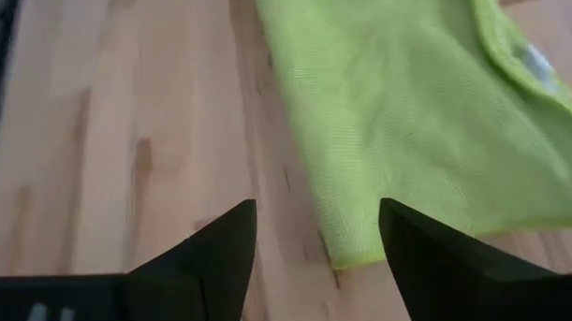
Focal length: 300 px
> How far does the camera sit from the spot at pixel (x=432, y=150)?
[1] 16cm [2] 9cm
[1] 16cm
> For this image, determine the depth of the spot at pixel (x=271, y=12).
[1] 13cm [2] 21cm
[2] 21cm
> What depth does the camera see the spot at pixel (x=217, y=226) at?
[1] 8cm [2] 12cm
[1] 8cm
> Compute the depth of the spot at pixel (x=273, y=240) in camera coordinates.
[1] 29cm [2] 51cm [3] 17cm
[3] 17cm
